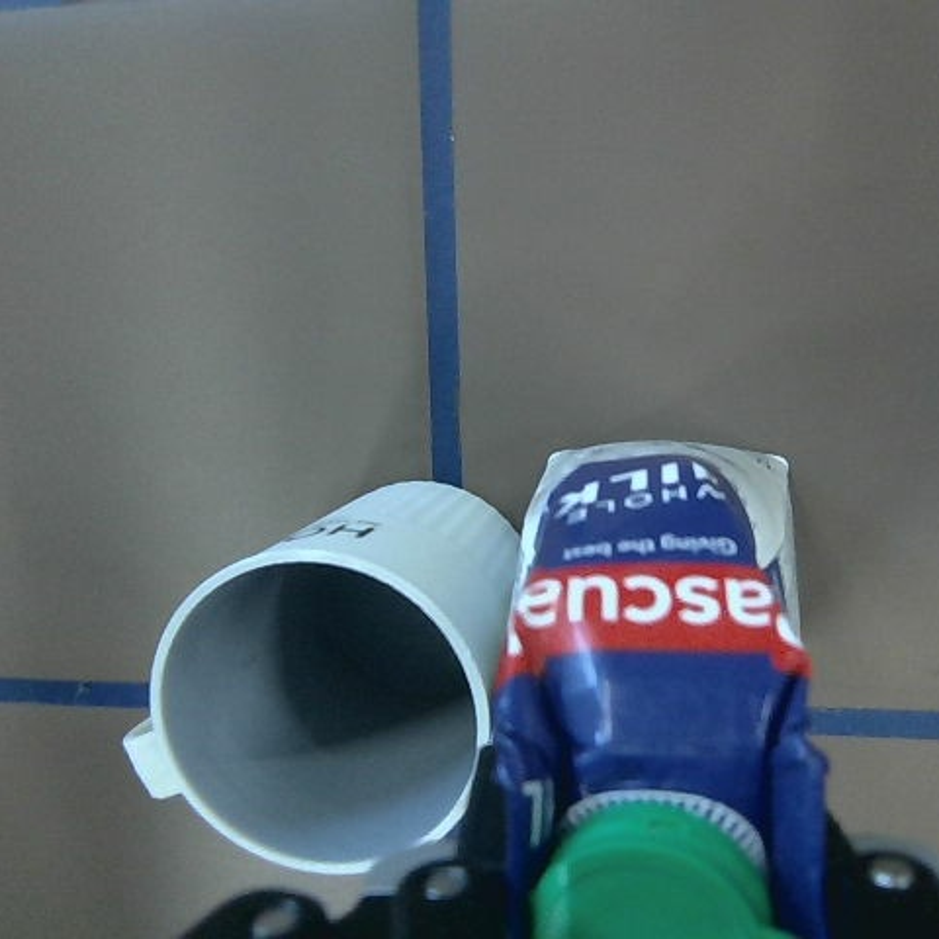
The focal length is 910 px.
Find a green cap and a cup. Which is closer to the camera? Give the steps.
Green cap: at (646, 869), depth ≈ 11.9 cm
Cup: at (319, 724), depth ≈ 28.2 cm
Comparison: 11.9 < 28.2
Closer: green cap
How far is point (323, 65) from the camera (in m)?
0.282
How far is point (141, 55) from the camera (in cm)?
28.9
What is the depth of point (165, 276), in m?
0.302
